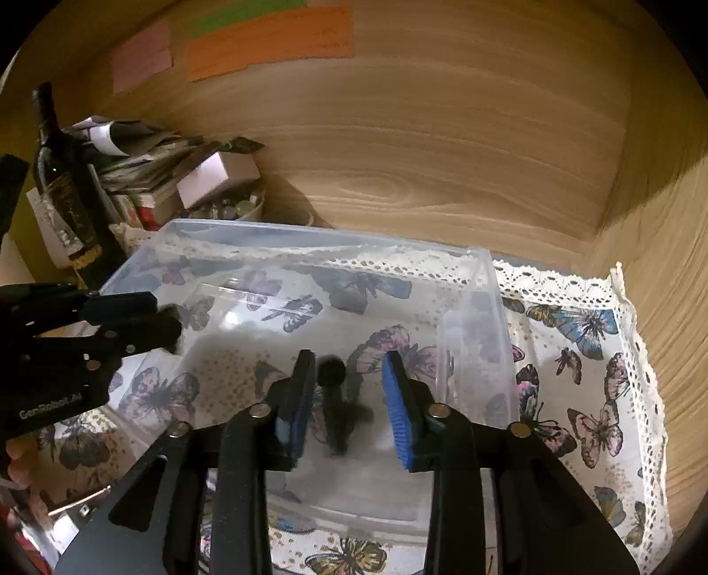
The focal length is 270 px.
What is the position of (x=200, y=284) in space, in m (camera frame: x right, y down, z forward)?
(-0.146, -0.009, 0.245)

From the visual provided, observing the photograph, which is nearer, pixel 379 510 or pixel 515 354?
pixel 379 510

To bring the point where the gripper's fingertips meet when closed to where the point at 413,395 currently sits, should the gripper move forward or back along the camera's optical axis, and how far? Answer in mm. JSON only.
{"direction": "back", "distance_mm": 48}

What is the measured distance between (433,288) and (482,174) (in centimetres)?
13.8

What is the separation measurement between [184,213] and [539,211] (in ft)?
1.34

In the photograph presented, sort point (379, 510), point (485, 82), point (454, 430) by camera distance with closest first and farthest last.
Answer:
1. point (454, 430)
2. point (379, 510)
3. point (485, 82)

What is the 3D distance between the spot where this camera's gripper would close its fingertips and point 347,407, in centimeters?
4.9

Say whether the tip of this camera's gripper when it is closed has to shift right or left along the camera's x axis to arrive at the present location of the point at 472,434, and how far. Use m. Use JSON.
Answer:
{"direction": "right", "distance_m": 0.032}

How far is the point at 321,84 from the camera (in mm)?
217

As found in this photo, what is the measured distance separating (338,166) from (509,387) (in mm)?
270

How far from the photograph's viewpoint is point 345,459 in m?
0.14

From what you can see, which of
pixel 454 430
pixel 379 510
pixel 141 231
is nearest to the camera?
pixel 454 430

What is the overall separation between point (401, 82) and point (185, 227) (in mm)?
241

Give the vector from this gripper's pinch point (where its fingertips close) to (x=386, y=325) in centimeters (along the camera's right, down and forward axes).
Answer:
(3.0, -1.2, 8.3)

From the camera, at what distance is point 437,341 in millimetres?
200

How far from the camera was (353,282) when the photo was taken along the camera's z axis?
9.67 inches

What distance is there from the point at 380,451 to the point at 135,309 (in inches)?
6.96

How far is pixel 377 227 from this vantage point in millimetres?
322

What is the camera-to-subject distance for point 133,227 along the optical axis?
0.813ft

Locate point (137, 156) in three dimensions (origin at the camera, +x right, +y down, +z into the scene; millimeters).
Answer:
(-234, -154, 209)

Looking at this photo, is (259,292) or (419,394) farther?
(259,292)

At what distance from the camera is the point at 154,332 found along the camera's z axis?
0.12m

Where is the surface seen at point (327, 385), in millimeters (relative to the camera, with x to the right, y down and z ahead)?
(-13, 59, 169)

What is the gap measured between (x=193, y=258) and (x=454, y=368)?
266 mm

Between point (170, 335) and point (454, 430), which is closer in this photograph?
point (454, 430)

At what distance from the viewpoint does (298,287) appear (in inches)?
9.53

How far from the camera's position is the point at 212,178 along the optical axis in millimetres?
238
